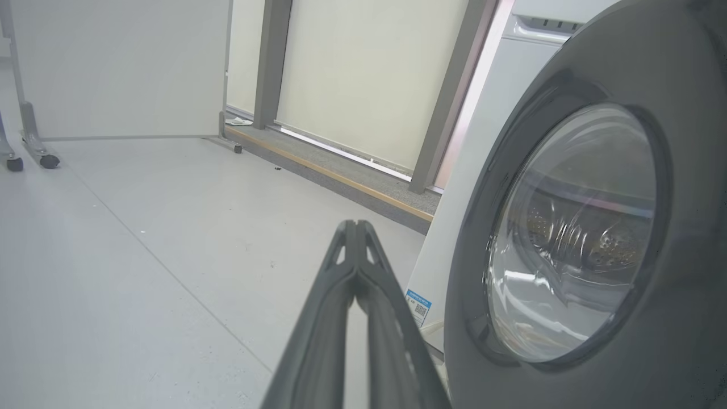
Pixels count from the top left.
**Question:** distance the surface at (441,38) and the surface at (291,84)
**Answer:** Estimated: 103.7cm.

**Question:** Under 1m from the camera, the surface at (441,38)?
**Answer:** No.

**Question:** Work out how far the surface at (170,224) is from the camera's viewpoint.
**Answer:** 93.1cm.

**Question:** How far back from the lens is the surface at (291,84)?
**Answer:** Roughly 193.9cm.

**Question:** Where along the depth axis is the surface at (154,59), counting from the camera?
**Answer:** 131.3cm from the camera.

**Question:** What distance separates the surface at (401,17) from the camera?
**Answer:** It's 145.4cm away.

